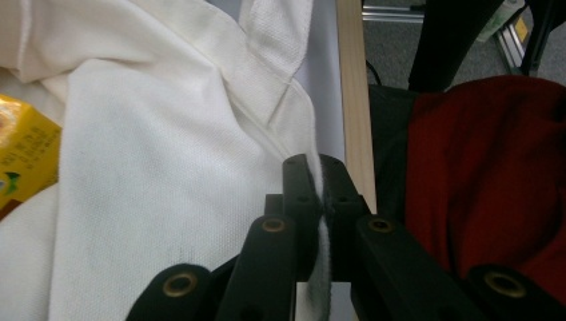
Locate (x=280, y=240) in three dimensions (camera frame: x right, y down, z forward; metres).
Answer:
(-0.001, 0.018, 0.067)

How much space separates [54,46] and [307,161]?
16.7cm

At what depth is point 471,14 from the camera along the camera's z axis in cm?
31.1

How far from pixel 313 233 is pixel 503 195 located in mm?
200

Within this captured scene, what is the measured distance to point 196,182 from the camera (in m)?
0.139

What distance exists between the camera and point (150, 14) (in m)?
0.170

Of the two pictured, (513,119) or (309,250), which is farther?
(513,119)

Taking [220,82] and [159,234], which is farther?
[220,82]

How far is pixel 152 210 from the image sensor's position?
0.418 ft

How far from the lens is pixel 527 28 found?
105.2cm

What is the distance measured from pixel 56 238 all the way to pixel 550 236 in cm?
28.3

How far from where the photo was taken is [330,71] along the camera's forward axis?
0.657 feet

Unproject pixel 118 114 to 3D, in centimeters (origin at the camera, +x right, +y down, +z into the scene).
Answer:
(-8.8, -2.5, 15.3)

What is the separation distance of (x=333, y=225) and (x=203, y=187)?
0.260 feet

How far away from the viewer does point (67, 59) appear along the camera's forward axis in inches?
6.72

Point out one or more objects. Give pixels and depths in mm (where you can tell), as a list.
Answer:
- white cloth hem (317, 171)
- red garment (481, 166): 226 mm

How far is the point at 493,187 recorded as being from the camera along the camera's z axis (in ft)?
0.701

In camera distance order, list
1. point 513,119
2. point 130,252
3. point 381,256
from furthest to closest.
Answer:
point 513,119
point 130,252
point 381,256
